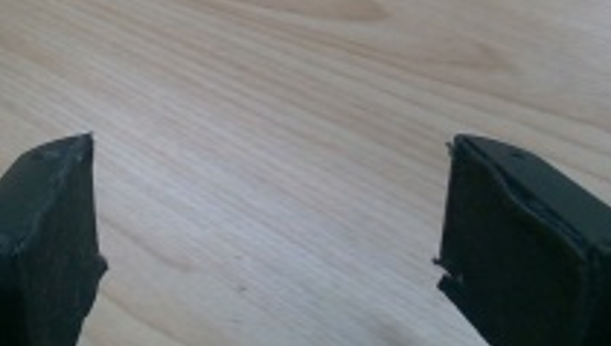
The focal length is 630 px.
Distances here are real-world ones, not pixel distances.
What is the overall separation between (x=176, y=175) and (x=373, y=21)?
75 mm

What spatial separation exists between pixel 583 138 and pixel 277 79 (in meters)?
0.08

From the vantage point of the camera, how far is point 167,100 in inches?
7.05

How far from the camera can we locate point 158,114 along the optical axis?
0.18 metres

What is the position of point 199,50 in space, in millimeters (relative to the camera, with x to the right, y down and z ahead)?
(-32, -37, 187)

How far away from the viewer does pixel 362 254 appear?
0.16m

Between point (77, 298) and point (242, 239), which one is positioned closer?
point (77, 298)

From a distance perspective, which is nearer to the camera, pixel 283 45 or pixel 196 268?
pixel 196 268

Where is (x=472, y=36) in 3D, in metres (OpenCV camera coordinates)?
(0.047, -0.039, 0.186)

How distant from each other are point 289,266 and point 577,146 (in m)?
0.08

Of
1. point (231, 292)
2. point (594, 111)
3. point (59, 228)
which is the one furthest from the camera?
point (594, 111)

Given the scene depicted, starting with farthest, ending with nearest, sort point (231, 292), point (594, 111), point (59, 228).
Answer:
point (594, 111), point (231, 292), point (59, 228)

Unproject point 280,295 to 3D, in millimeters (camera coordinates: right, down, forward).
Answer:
(-6, 29, 152)

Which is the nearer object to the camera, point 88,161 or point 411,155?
point 88,161

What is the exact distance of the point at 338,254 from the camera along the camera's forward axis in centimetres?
15.7

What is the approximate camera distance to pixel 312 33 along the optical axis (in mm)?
189

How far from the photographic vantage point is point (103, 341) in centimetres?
14.8

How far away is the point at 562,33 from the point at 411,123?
0.171 feet

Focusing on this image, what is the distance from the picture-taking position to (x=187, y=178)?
167 mm

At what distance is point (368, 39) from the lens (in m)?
0.19

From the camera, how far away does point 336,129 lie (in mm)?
173

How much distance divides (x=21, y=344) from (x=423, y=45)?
145mm

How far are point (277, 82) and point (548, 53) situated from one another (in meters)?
0.07
